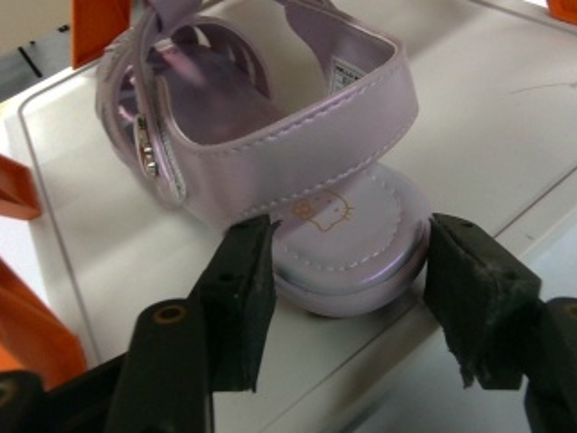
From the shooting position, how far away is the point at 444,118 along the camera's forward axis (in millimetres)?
156

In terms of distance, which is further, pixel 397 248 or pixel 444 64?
pixel 444 64

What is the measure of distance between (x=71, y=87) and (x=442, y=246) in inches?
9.90

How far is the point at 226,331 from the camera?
71 millimetres

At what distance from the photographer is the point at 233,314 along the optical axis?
70 millimetres

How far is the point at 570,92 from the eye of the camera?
0.146m

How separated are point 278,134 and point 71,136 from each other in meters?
0.190

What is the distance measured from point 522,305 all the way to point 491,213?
0.217 ft

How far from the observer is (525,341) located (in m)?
0.069

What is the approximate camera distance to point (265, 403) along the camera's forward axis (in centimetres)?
10.8

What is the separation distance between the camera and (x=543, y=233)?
116mm

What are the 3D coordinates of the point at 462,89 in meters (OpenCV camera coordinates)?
(0.075, -0.055, 0.164)

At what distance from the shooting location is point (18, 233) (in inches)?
7.55

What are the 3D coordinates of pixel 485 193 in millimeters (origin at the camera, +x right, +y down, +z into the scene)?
(68, -8, 130)

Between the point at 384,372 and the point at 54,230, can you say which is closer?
the point at 384,372

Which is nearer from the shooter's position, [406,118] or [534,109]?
[406,118]

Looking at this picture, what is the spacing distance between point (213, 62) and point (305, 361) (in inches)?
4.95

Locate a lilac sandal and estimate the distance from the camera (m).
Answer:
(298, 136), 0.070 m
